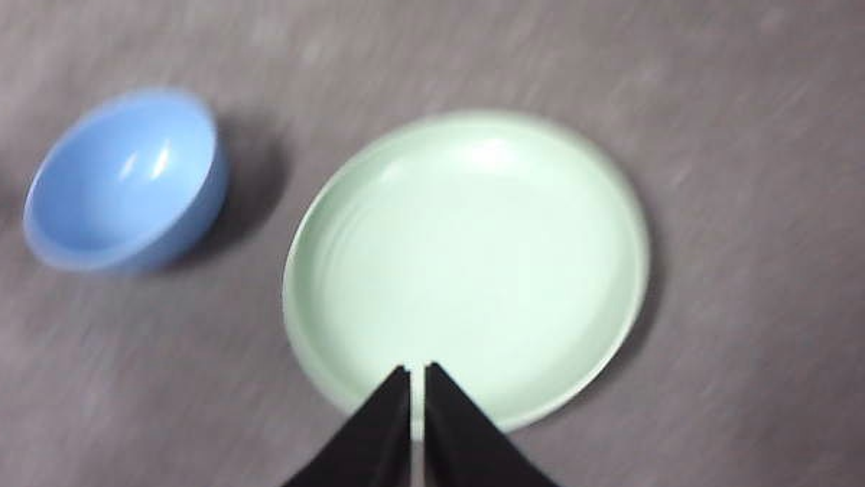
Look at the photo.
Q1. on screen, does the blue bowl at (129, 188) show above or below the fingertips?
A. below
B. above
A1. B.

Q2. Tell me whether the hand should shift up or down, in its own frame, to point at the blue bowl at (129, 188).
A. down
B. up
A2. A.

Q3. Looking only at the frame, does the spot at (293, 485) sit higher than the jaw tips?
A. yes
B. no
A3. B.

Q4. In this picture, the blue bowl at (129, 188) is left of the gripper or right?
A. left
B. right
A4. A.

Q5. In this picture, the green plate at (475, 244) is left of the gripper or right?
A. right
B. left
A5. A.

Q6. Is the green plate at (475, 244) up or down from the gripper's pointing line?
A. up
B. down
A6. B.

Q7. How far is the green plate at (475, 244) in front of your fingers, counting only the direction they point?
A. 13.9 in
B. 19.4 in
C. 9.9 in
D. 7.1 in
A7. C.

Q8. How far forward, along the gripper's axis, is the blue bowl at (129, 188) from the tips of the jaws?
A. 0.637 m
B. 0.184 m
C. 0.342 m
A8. C.

